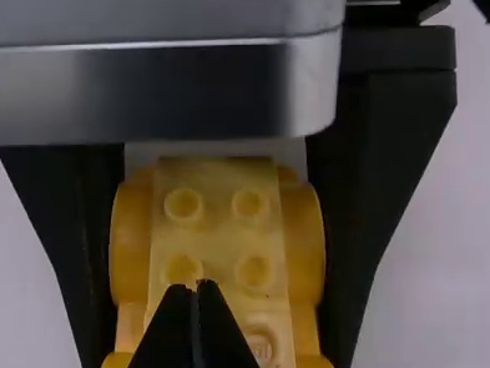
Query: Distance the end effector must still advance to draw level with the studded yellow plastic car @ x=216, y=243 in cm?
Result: 1.3 centimeters
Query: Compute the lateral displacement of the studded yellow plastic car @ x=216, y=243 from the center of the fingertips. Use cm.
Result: right by 0.5 centimeters
